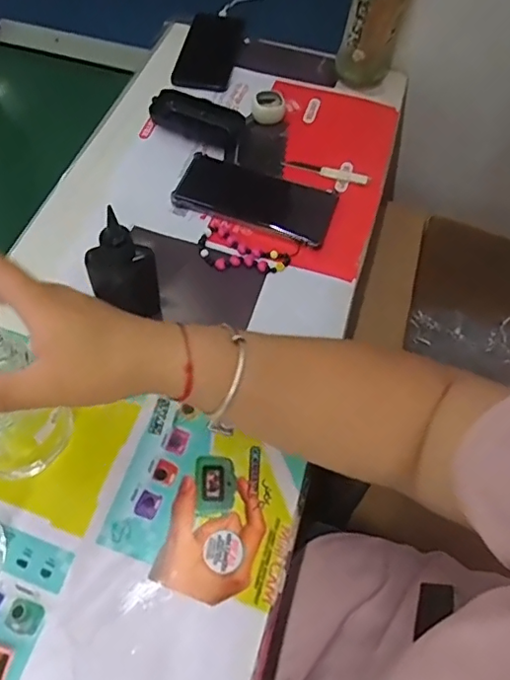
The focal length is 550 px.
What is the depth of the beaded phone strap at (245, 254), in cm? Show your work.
Edge pixels: (202, 235), (284, 270)
Actual span parallel to the image plane ~ 8.9 cm
Span in the image = sqrt((284 - 202)**2 + (270 - 235)**2) = 89 px
Depth = focal length * actual span / span in the image = 550 * 8.9 / 89 = 55.0 cm
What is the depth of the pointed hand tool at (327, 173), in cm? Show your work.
Edge pixels: (285, 165), (369, 180)
Actual span parallel to the image plane ~ 9.6 cm
Span in the image = sqrt((369 - 285)**2 + (180 - 165)**2) = 85 px
Depth = focal length * actual span / span in the image = 550 * 9.6 / 85 = 62.1 cm
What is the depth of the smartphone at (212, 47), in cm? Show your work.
Edge pixels: (222, 16), (197, 89)
Actual span parallel to the image plane ~ 10.3 cm
Span in the image = sqrt((222 - 197)**2 + (89 - 16)**2) = 77 px
Depth = focal length * actual span / span in the image = 550 * 10.3 / 77 = 73.6 cm
